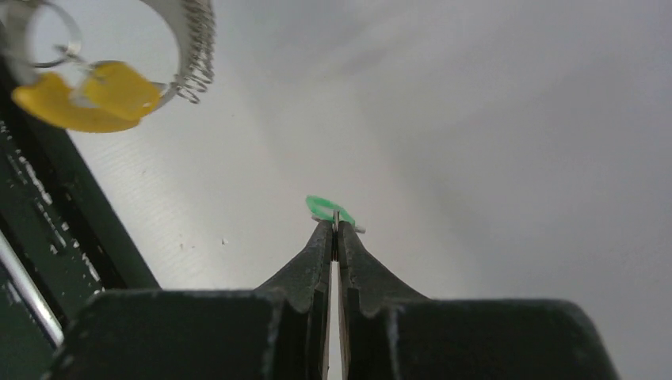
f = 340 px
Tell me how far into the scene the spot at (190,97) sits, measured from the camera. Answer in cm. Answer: 31.4
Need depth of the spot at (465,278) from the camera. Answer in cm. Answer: 34.2
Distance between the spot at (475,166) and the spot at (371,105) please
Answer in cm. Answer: 12.2
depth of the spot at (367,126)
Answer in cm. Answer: 33.2
